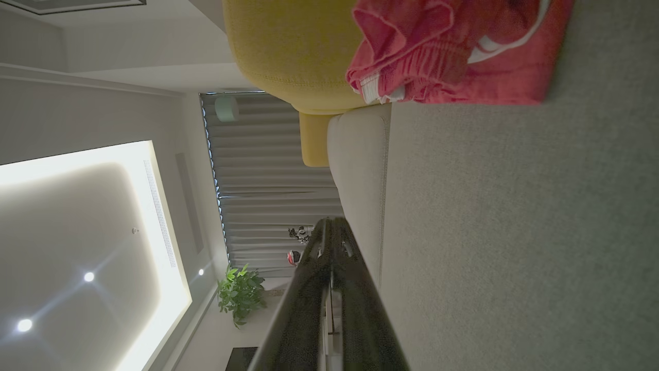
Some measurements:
Estimate how far from the lens the spot at pixel 560,152 is. Use feet. Just the number.

0.4

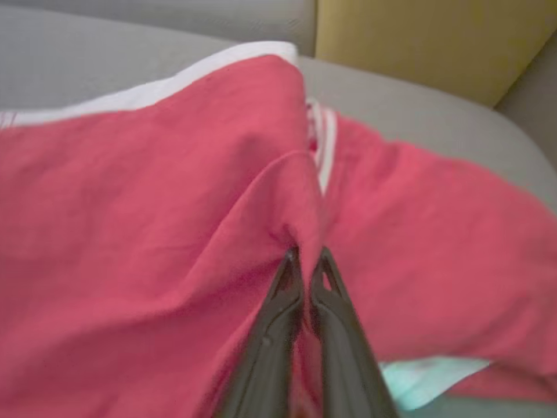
Estimate how far from the lens the spot at pixel 556,346 is. Use feet. Just the number.

0.4

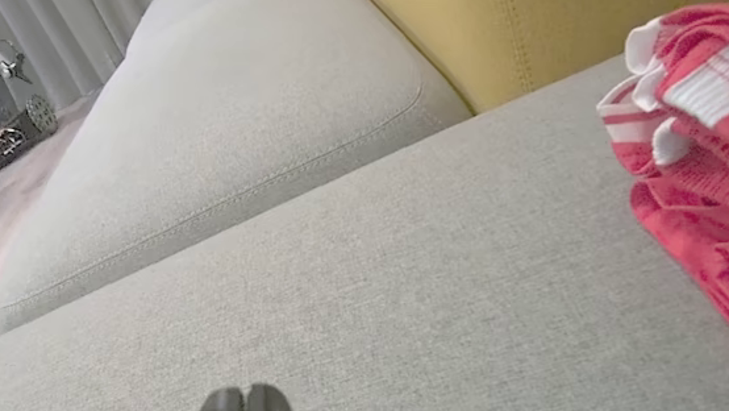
Estimate how far from the lens the spot at pixel 83,67 is. Use feet. Just the number.

12.0

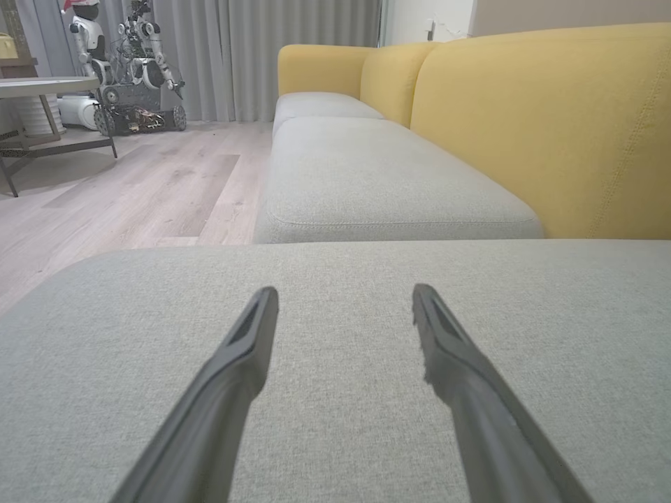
Estimate how far from the lens the spot at pixel 244,63 is. Use feet. Just the number.

10.8

